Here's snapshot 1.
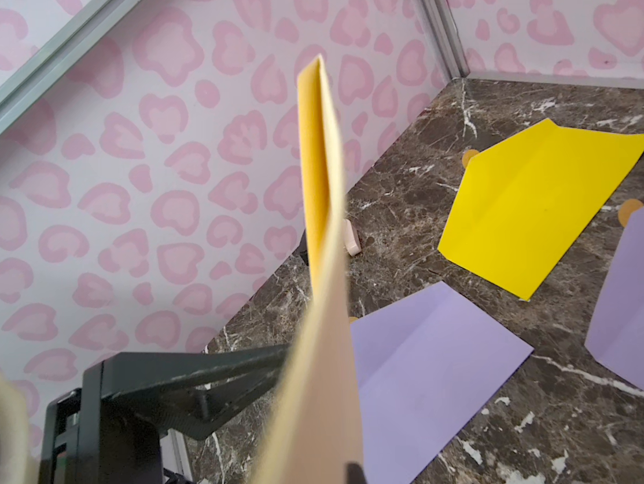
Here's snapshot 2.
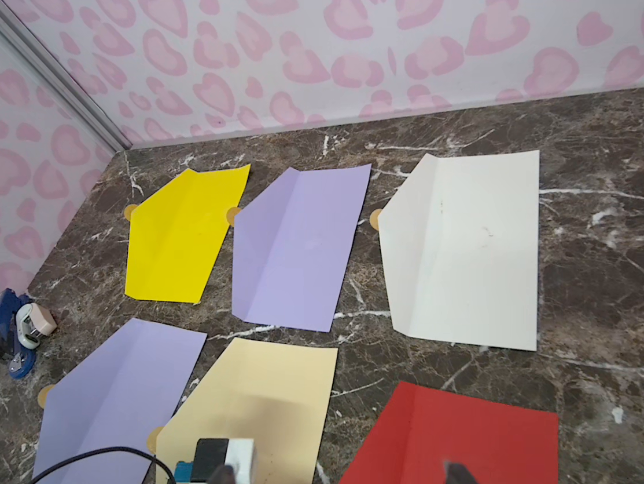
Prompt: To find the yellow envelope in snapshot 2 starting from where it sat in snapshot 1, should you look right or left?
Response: left

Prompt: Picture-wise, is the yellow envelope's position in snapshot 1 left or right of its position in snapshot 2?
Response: right

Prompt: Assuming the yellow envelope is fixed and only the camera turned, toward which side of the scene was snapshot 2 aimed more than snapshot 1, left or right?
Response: right

